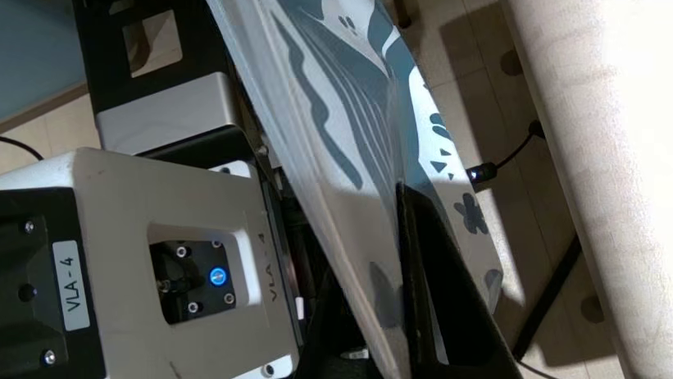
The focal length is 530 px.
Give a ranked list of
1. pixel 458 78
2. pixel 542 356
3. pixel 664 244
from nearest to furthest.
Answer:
1. pixel 664 244
2. pixel 542 356
3. pixel 458 78

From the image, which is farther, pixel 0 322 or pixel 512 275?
pixel 512 275

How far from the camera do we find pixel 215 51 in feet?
1.610

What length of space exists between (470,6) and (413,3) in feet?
0.353

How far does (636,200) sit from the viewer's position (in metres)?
0.222

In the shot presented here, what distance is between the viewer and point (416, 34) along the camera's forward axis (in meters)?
1.018

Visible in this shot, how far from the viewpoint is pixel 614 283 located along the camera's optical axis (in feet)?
0.770

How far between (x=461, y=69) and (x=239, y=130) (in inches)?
24.17

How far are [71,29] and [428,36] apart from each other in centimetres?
69.1

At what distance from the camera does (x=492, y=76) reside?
958mm

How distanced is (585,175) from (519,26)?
8.3cm

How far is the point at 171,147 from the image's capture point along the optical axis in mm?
489

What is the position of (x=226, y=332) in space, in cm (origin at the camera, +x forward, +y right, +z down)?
(35.2, -7.4, 9.6)

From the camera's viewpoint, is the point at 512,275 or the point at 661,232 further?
the point at 512,275

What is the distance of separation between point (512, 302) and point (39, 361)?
2.725ft

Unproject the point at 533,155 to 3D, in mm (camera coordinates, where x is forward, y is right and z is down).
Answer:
(928, 346, -59)

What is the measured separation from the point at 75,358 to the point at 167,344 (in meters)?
0.061

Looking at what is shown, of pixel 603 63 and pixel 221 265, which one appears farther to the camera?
pixel 221 265

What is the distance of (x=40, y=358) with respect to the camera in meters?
0.229

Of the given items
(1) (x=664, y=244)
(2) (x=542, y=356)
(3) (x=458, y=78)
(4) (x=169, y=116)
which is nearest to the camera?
(1) (x=664, y=244)

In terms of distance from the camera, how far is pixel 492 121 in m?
0.951

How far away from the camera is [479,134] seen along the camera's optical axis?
95.7 centimetres

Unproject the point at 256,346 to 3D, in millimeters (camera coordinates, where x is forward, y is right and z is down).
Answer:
(391, -60, 118)
